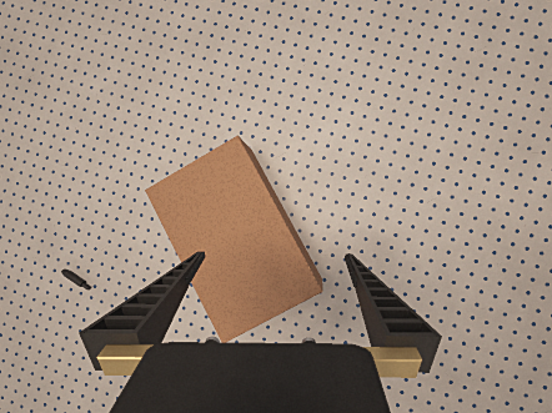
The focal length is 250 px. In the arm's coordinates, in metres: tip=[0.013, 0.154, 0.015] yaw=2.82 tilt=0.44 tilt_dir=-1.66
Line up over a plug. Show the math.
Plug: pixel (75, 278)
Where the gripper would land: (289, 243)
Offset right in the image ≈ -0.274 m
Offset up in the image ≈ -0.055 m
Image right, in the arm's axes = (cos(yaw), sin(yaw)) = (cos(2.82), sin(2.82)) = (-0.949, 0.316)
Image up, in the arm's axes = (-sin(yaw), cos(yaw)) = (-0.316, -0.949)
Move = offset right * image right + offset up * image up = -0.274 * (-0.949, 0.316) + (-0.055) * (-0.316, -0.949) = (0.277, -0.034) m
Target = tip + move = (0.013, 0.154) + (0.277, -0.034) = (0.290, 0.120) m
Distance to move = sqrt(0.277^2 + (-0.034)^2) = 0.279 m
Lined up before moving (within 0.02 m)? 0.279 >= 0.02, so no
